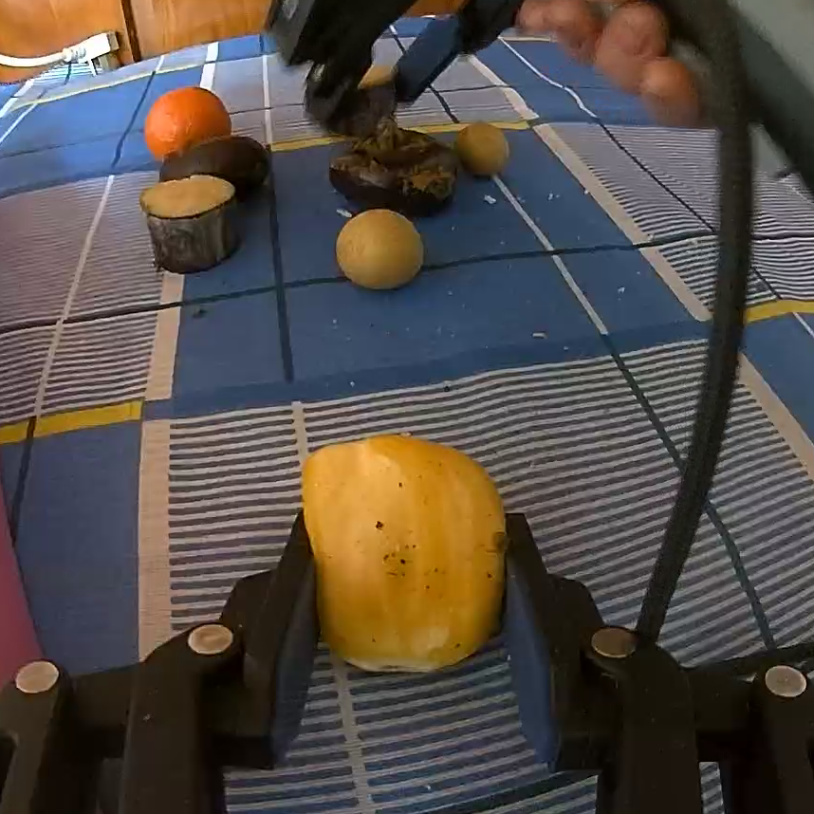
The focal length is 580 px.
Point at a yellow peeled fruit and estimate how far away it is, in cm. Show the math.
Location: (404, 519)
Opposite edges: (315, 564), (504, 538)
Apparent size = √((504 − 315)² + (564 − 538)²) = 191 px
Real size ≈ 3.5 cm
Depth = focal length × real size / apparent size = 580 × 3.5 / 191 = 10.6 cm
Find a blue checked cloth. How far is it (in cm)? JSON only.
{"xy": [157, 437], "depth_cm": 14.4}
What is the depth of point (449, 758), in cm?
9.3
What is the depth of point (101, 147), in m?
0.265
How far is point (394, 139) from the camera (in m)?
0.211
